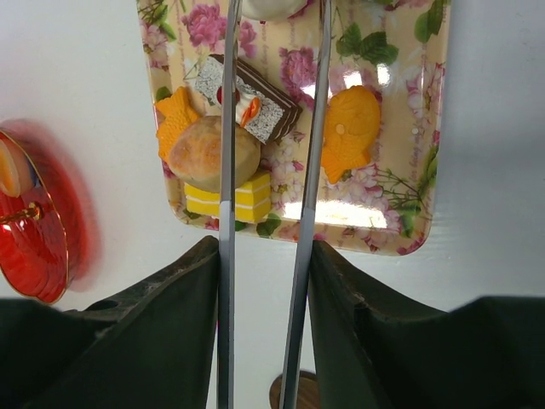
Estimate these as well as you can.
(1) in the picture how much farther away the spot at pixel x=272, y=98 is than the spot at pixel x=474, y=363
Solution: 173 mm, approximately.
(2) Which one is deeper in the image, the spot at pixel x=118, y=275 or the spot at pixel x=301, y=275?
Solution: The spot at pixel x=118, y=275 is deeper.
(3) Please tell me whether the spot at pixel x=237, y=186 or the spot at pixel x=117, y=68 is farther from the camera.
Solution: The spot at pixel x=117, y=68 is more distant.
